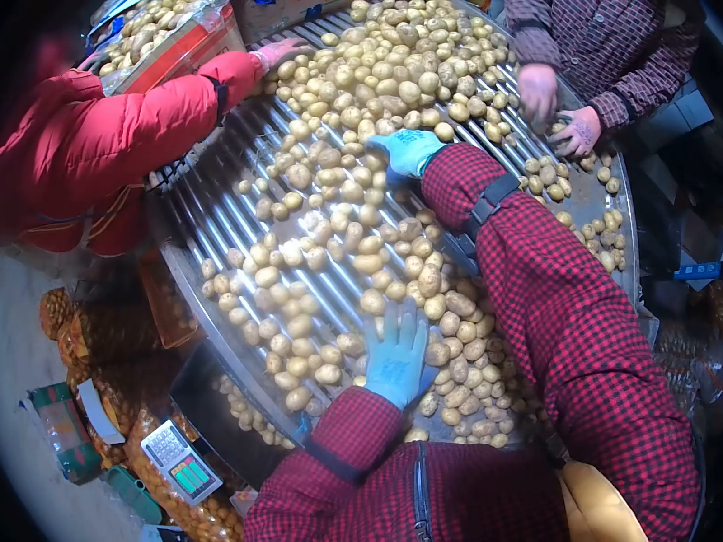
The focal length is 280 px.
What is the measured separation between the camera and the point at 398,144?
14.48 inches

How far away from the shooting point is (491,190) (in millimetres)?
269

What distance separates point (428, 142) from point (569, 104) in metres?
0.492

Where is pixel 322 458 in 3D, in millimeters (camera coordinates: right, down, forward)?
(-58, 254, 313)

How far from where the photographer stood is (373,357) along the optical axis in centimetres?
40.8

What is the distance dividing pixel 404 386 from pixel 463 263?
0.203m

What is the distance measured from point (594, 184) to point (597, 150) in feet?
0.330

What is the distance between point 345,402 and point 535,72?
0.674 m

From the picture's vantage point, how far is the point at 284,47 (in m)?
0.430

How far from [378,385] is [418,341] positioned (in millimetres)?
96

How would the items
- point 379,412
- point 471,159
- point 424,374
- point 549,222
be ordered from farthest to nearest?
point 424,374 > point 379,412 > point 471,159 > point 549,222

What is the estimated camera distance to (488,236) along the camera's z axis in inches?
10.46

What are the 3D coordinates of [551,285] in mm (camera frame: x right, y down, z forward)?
(171, 12, 208)

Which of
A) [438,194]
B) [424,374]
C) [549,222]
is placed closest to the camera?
[549,222]

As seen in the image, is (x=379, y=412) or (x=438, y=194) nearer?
(x=438, y=194)

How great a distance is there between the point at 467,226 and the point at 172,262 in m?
0.520

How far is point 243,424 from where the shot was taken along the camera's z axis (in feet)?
2.282

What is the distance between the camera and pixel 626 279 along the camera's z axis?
1.391ft

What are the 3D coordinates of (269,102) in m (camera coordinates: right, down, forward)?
(-0.210, -0.373, 0.507)

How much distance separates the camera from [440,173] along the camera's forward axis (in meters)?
0.297

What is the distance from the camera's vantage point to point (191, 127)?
328mm

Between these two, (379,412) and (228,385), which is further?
(228,385)
